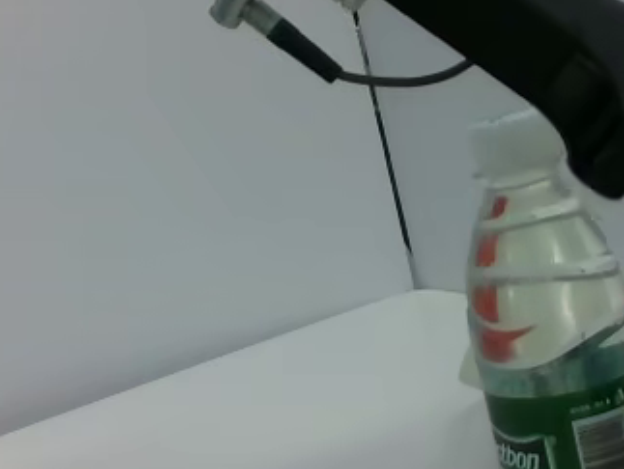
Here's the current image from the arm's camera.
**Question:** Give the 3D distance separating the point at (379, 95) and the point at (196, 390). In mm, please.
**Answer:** Approx. 292 mm

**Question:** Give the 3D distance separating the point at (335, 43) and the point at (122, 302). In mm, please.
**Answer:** Approx. 269 mm

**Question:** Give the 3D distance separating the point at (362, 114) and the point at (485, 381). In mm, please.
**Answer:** Approx. 564 mm

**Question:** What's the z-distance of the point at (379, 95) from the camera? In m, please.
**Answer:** Approx. 0.968 m

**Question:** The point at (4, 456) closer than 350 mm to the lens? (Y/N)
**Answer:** N

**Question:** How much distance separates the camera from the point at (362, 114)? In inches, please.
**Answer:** Approx. 38.2 in

